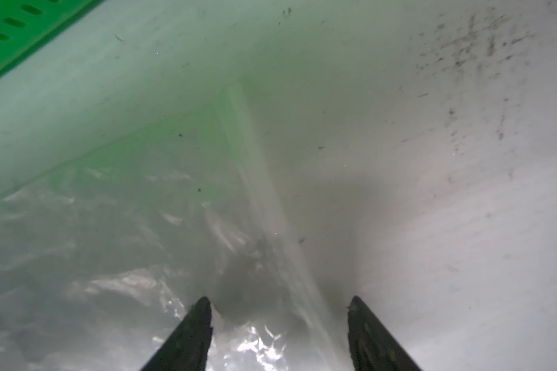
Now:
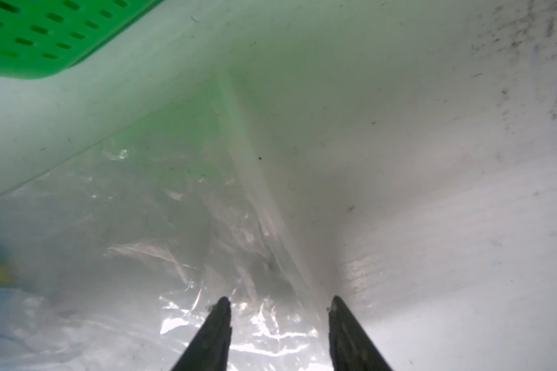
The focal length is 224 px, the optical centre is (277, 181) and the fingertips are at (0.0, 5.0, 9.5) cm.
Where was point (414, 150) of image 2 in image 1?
[366, 175]
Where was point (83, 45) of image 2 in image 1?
out of view
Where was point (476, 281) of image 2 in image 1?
[435, 311]
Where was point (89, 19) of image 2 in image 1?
out of view
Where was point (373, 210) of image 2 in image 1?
[340, 235]
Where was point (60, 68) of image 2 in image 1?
out of view
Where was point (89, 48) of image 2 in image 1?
out of view
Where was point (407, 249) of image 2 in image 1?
[366, 280]
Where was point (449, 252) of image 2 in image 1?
[407, 281]
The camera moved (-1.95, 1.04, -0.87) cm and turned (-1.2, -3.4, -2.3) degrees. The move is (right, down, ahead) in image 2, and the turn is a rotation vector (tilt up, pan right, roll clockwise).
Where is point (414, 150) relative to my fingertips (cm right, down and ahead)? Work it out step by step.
Match in image 1: (366, 175)
Lens distortion: small
Without the rotation = (366, 175) rotated by (1.2, 3.4, 2.3) degrees = (382, 174)
Disparity in x = 382 - 414 = -32 px
Pixels from centre = 382 - 277 = 105 px
Depth = (focal length * move right - pixels from centre * move ahead) / disparity = (224 * (-1.95) - 105 * (-0.87)) / (-32) = (-436.8 - (-91.35)) / (-32) = -345.45 / (-32) = 10.8 cm
Right of the camera = (x - centre x) * depth / focal length = (414 - 277) * 10.8 / 224 = 6.6 cm
Down from the camera = (y - centre y) * depth / focal length = (150 - 181) * 10.8 / 224 = -1.5 cm
Offset = (right, down, depth) - fingertips = (6.6, -1.5, 10.8) - (0.0, 5.0, 9.5) = (6.6, -6.5, 1.3) cm
Between the fingers? no
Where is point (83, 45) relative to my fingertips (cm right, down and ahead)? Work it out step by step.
Match in image 1: out of view, so can't triangulate
Estimated depth: about 9.6 cm
Right of the camera: about -8.4 cm
Down from the camera: about -5.4 cm
Offset = (right, down, depth) - fingertips = (-8.4, -5.4, 9.6) - (0.0, 5.0, 9.5) = (-8.4, -10.4, 0.1) cm
Between the fingers? no
